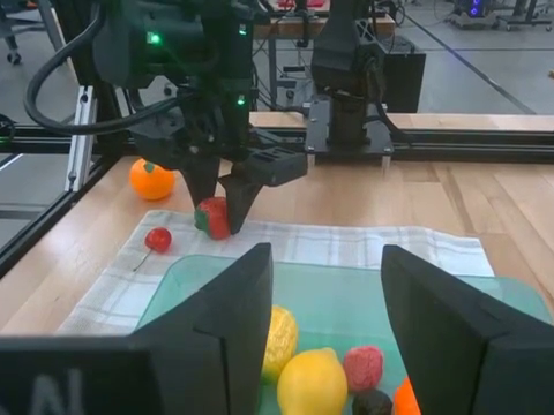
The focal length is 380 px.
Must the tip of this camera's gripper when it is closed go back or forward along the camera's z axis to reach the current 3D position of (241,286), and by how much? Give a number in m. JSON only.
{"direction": "back", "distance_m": 0.030}

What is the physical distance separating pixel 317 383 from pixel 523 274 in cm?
24.3

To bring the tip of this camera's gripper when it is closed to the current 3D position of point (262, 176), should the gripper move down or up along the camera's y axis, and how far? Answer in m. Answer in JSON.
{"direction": "up", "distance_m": 0.045}

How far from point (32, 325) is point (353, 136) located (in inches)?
16.85

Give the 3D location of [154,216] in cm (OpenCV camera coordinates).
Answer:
(-14.2, 1.0, 44.1)

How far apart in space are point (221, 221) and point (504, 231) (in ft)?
1.011

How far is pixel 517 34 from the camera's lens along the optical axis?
14.990 feet

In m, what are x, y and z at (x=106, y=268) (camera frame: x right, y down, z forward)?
(-0.167, 0.059, 0.373)

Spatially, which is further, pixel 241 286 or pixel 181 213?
pixel 181 213

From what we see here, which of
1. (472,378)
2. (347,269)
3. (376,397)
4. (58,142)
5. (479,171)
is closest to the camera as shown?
(472,378)

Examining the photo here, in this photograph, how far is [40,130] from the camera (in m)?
0.627

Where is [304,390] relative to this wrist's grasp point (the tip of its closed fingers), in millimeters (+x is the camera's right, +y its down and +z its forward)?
(1, 93, 117)

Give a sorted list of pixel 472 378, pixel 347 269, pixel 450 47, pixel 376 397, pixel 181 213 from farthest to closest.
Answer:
pixel 450 47, pixel 181 213, pixel 347 269, pixel 376 397, pixel 472 378

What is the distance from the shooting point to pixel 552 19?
4.866 meters

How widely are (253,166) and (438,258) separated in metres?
0.201

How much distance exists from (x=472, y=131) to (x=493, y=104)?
2.893 metres

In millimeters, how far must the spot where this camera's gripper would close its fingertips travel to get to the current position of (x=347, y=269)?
162

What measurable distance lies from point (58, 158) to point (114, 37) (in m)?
2.620

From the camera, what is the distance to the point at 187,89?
31.4 centimetres

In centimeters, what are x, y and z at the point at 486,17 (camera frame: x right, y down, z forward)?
(290.2, -263.2, 497.5)

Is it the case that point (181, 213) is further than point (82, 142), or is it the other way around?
point (82, 142)

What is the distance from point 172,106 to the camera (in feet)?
1.048

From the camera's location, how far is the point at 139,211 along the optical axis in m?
0.462

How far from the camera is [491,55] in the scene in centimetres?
411.6

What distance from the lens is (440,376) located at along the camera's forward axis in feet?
0.246

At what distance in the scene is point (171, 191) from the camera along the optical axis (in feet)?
1.619

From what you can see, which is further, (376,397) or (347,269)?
(347,269)
